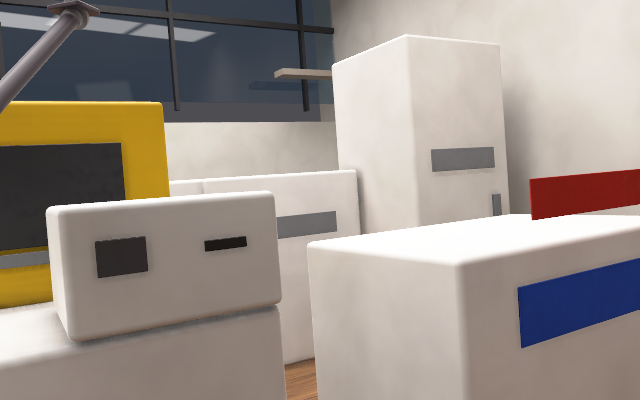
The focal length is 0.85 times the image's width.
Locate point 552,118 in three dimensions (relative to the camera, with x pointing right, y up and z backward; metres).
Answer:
(1.383, 0.485, -3.252)

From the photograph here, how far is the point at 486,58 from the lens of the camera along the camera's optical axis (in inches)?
122.51

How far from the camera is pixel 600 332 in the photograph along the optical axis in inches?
63.02

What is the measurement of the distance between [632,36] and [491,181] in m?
1.02

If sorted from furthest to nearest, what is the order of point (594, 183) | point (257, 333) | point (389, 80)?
1. point (389, 80)
2. point (594, 183)
3. point (257, 333)

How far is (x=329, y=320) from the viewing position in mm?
1844

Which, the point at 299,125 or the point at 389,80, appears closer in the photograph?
the point at 389,80

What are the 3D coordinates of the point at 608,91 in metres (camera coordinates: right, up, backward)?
(1.557, 0.586, -2.950)

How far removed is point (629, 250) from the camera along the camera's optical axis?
1.68m

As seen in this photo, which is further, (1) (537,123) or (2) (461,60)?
(1) (537,123)

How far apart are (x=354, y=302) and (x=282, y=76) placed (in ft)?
10.56

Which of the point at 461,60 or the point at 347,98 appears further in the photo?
the point at 347,98

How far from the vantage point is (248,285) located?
101.2 cm

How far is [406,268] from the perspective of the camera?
58.14 inches

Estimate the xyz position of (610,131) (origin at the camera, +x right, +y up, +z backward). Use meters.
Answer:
(1.572, 0.371, -2.958)

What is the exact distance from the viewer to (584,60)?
305.2 cm

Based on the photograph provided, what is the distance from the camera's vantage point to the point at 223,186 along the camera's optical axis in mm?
2799

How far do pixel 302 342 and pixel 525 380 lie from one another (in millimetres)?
1749

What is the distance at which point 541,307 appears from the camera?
4.779 ft

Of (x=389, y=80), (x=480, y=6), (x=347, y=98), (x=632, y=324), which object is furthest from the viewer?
(x=480, y=6)

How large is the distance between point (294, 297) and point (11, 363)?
2.22m

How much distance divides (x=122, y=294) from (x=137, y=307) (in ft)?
0.11

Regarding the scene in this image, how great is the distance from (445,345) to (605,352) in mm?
587
